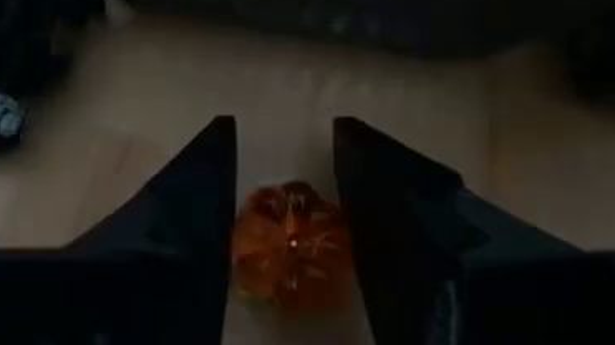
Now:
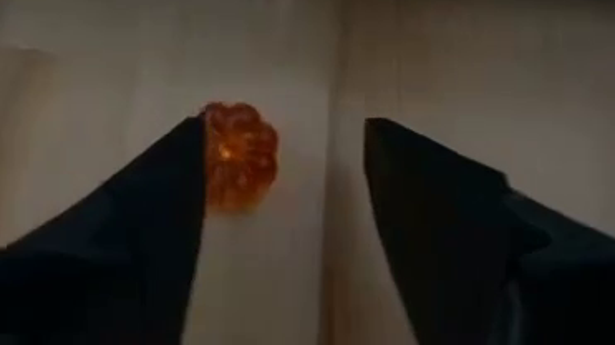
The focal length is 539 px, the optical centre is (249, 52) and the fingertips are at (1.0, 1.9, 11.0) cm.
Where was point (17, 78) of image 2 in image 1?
[113, 169]
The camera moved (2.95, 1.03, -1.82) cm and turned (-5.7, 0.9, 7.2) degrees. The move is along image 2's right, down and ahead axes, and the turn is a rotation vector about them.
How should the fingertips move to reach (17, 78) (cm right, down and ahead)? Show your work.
Match in image 1: (113, 169)
Lens distortion: small
With the camera's turn undone = (113, 169) rotated by (5.7, -0.9, -7.2) degrees = (119, 131)
Disparity in x = 119 - 17 = 102 px
Pixels from centre = 119 - 249 = -130 px
Depth = (focal length * move right - pixels from centre * move ahead) / disparity = (539 * 2.95 - (-130) * (-1.82)) / 102 = (1590.05 - 236.6) / 102 = 1353.45 / 102 = 13.3 cm
Right of the camera = (x - centre x) * depth / focal length = (17 - 249) * 13.3 / 539 = -5.7 cm
Down from the camera = (y - centre y) * depth / focal length = (78 - 52) * 13.3 / 539 = 0.6 cm
Offset = (right, down, depth) - fingertips = (-5.7, 0.6, 13.3) - (1.0, 1.9, 11.0) = (-6.7, -1.3, 2.3) cm
If I closed now, would that point be between the fingertips? no
